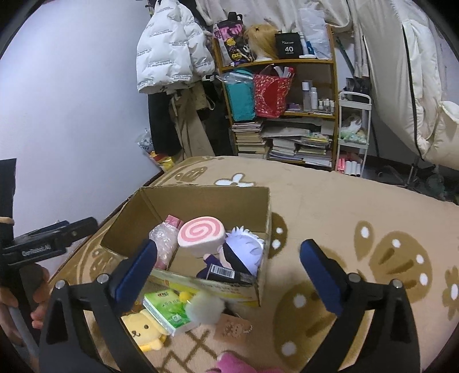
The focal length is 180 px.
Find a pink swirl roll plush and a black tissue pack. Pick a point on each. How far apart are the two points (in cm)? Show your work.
Pink swirl roll plush: pixel (200, 236), depth ≈ 27.2 cm
Black tissue pack: pixel (225, 271), depth ≈ 21.1 cm
Offset in the image plane ≈ 5.1 cm
Depth offset = 27.2 − 21.1 = 6.1 cm
Distance = √(offset in the image plane² + depth offset²) = √(5.1² + 6.1²) = 8.0 cm
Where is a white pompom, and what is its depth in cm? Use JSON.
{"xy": [205, 308], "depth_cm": 18.7}
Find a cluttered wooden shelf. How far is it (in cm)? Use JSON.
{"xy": [281, 100], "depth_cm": 85.6}
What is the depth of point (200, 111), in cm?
111.0
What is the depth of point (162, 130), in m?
1.055
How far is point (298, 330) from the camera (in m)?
0.174
